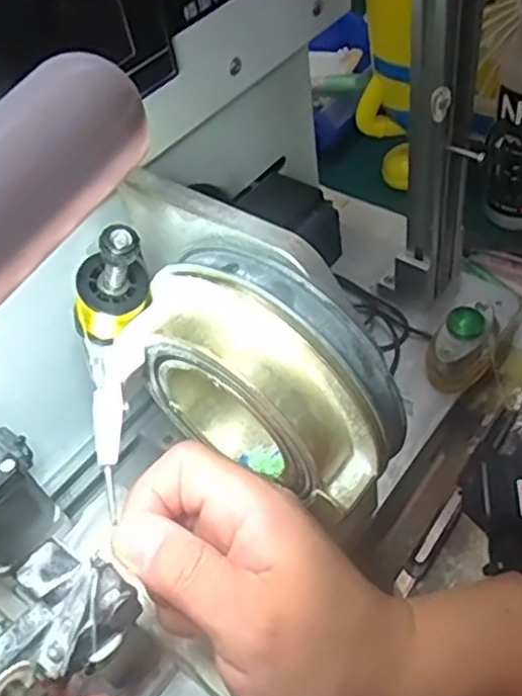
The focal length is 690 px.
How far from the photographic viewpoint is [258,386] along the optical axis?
24.0 centimetres

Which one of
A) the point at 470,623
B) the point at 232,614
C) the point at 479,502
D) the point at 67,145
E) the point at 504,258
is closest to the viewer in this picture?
the point at 67,145

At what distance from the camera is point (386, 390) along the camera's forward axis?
0.831ft

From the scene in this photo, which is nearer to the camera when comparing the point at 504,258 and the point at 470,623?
the point at 470,623

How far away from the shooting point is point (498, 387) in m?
0.439

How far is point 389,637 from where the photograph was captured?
0.786ft

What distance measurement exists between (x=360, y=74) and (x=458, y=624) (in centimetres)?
46.9

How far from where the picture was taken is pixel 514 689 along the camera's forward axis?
0.249 metres

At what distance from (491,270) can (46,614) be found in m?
0.379

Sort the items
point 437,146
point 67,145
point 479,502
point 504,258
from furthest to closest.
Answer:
point 504,258
point 437,146
point 479,502
point 67,145

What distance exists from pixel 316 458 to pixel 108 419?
0.080 m

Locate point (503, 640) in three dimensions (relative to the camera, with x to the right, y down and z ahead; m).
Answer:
(0.090, 0.109, 0.250)

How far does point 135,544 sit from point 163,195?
0.436 ft

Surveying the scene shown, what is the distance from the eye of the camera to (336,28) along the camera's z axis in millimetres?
611

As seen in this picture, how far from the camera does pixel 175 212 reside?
0.912 ft

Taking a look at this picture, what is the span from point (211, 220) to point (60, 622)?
157 mm

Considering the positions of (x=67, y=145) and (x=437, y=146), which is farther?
(x=437, y=146)

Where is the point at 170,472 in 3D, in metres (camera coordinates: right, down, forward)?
(-0.034, 0.047, 0.263)

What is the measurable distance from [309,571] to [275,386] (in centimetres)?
6.4

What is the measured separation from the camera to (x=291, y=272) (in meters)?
0.247

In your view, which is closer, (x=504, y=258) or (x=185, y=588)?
(x=185, y=588)

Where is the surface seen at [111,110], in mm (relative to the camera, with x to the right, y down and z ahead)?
(-27, -43, 128)

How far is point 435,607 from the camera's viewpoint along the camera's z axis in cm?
26.1
